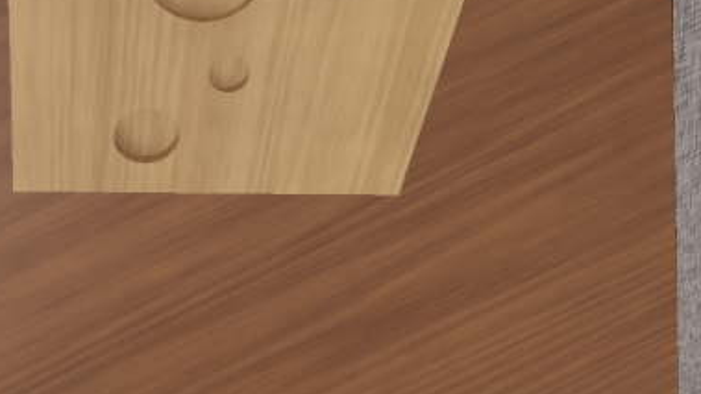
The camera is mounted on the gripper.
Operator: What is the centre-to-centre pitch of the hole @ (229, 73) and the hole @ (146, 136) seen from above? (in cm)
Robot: 3.8
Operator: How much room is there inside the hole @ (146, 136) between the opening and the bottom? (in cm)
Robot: 0.5
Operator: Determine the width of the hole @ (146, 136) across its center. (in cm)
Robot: 2.4
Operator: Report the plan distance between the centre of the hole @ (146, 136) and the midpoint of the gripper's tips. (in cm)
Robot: 8.7
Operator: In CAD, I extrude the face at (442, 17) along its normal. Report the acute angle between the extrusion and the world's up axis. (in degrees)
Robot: 0
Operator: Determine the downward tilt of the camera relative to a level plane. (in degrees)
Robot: 48
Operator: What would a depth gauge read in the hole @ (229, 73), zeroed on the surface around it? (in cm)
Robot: 0.4
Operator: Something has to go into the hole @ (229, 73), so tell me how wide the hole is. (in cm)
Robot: 1.5
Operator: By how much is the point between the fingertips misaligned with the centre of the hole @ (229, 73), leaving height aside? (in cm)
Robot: 6.6
